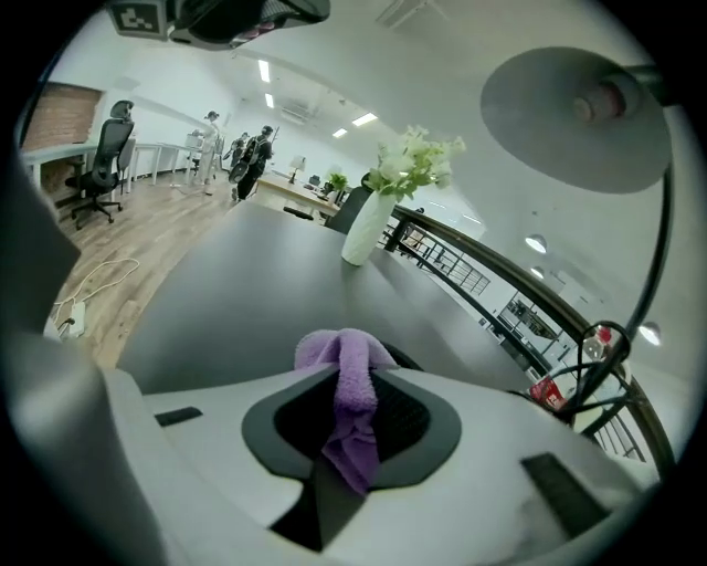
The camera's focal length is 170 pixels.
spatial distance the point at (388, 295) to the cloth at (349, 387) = 0.292 m.
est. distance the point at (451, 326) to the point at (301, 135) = 7.403 m.
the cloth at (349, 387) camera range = 0.077 m.
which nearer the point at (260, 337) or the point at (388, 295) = The point at (260, 337).
